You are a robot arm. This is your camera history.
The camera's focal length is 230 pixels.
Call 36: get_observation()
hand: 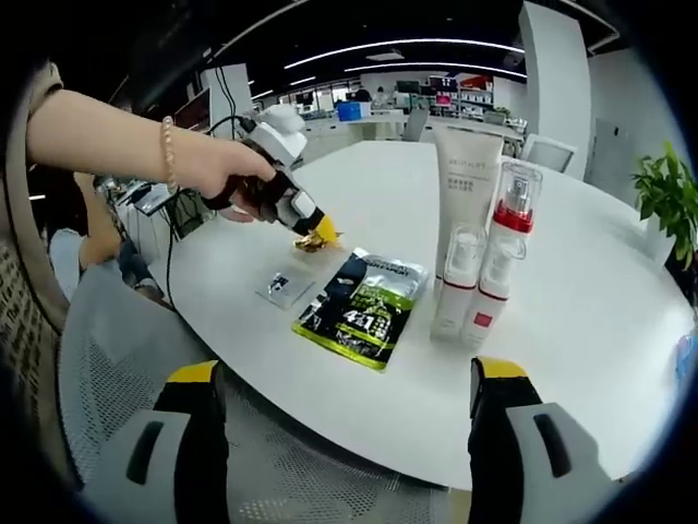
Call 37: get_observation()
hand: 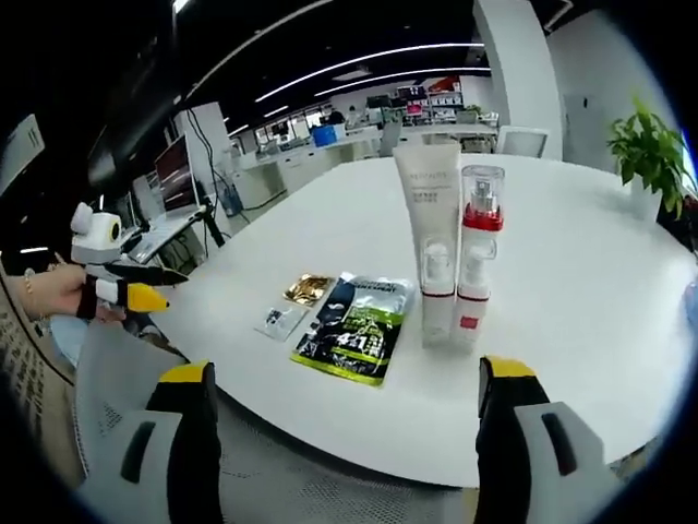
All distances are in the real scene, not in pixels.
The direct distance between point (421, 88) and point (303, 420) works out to 5057 millimeters.
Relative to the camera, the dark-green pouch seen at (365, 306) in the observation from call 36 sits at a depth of 259 millimeters.
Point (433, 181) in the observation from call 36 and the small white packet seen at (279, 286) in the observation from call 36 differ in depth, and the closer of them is the small white packet seen at (279, 286) in the observation from call 36.
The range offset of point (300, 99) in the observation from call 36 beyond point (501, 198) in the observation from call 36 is 4351 millimeters.
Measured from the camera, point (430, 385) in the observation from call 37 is 184 millimeters away.
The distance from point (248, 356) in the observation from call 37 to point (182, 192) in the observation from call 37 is 600 millimeters.
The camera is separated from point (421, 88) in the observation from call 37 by 3422 millimeters.
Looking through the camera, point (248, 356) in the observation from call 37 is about 266 millimeters away.
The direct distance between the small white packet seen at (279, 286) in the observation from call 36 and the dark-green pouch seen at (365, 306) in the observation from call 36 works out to 126 millimeters.
